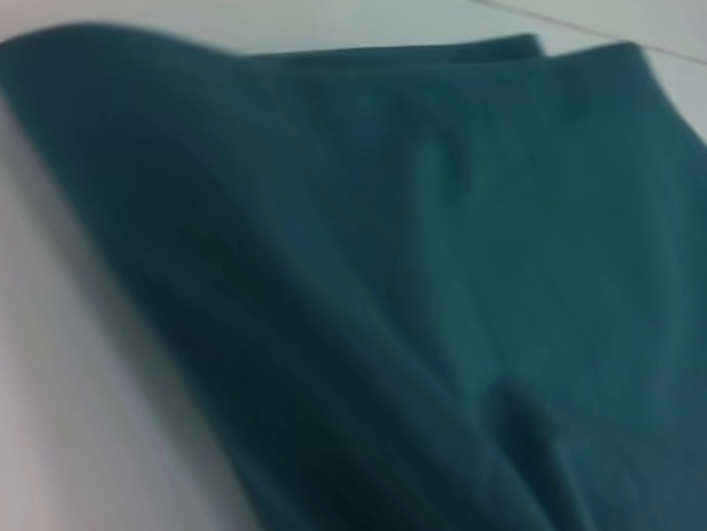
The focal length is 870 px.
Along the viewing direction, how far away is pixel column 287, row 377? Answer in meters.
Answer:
0.221m, roughly.
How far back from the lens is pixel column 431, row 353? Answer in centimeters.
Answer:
The depth is 26.4cm.
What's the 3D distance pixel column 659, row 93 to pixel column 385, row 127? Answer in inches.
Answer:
The distance is about 8.6in.
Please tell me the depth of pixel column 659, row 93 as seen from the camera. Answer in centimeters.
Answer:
Pixel column 659, row 93 sits about 45.9cm away.
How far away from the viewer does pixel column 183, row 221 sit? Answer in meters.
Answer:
Looks like 0.228m.
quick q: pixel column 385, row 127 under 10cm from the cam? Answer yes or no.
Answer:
no
